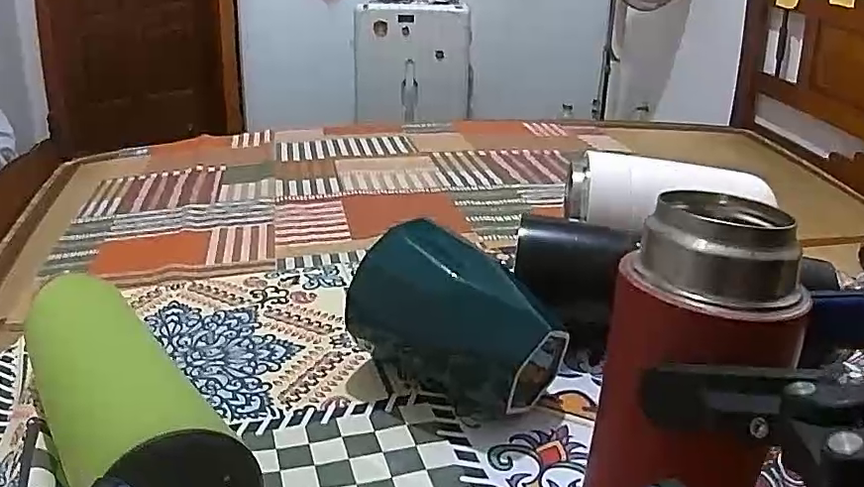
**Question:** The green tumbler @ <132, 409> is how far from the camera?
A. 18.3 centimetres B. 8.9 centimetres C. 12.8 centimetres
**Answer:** A

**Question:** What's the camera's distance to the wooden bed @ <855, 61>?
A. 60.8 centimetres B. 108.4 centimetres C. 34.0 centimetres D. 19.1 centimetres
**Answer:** B

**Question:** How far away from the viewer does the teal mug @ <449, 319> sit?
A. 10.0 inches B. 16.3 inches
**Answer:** A

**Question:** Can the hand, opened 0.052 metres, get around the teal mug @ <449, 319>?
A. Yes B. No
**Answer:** B

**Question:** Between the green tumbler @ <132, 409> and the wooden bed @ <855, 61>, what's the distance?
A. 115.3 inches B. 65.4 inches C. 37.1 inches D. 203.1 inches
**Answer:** B

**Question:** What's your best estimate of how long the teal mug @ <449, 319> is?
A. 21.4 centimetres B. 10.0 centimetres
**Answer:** B

